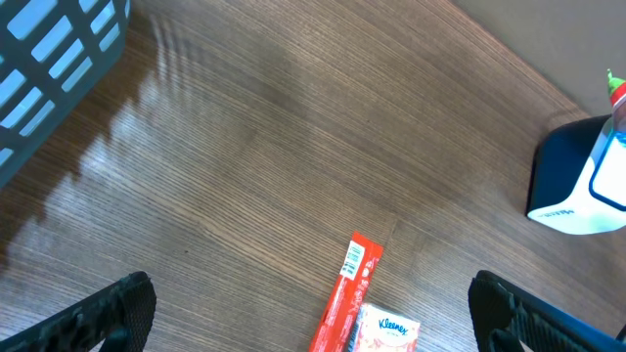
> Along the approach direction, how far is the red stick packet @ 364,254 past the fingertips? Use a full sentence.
In the gripper's forward direction, the gap from the tips to the red stick packet @ 364,254 measures 16.8 centimeters.
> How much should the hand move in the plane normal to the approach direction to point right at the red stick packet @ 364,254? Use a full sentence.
To center the red stick packet @ 364,254 on the tool axis, the gripper moves 4.8 centimeters to the right and 12.8 centimeters down.
